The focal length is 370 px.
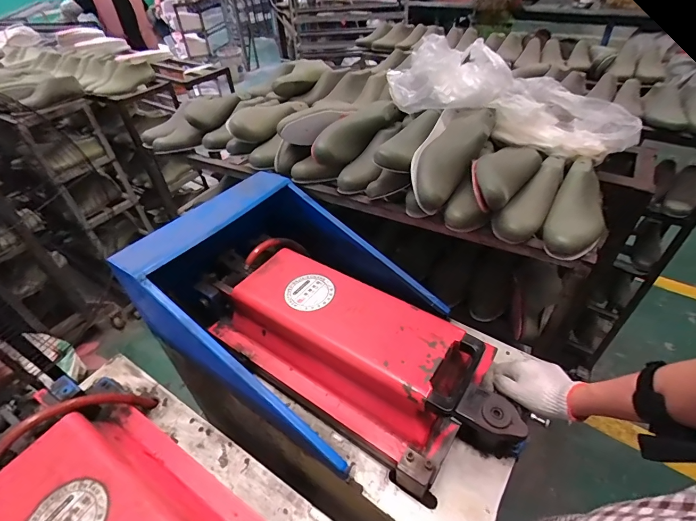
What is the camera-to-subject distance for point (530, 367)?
615mm

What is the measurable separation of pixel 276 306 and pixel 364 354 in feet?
0.641

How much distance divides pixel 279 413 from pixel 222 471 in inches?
5.41

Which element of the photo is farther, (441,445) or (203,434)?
(203,434)

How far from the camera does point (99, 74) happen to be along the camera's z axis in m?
1.661

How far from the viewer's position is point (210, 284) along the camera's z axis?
77.7cm

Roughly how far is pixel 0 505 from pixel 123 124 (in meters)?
1.607

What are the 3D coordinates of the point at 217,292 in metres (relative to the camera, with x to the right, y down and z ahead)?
(-0.268, 0.065, 0.765)

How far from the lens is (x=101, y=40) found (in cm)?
224.2

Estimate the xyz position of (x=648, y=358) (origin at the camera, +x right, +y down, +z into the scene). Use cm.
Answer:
(154.5, 50.1, 191.2)

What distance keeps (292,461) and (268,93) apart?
3.589 ft

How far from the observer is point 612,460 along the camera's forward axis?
52.96 inches

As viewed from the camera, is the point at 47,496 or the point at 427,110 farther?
the point at 427,110

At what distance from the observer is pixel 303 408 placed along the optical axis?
2.227 ft

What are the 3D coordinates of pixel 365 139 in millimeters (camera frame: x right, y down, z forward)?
(43, -293, 899)

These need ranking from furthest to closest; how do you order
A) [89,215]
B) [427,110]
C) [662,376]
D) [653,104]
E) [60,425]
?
[89,215], [653,104], [427,110], [60,425], [662,376]

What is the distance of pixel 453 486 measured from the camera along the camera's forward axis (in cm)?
58.2

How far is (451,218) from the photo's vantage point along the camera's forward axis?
2.366ft

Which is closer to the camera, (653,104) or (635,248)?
(653,104)

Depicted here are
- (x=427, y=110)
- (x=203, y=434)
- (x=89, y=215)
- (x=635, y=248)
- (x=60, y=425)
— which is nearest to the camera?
(x=60, y=425)

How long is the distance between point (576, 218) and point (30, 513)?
921 millimetres

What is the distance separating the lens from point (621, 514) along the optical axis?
0.271m

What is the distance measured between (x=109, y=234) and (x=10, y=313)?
48.7 cm
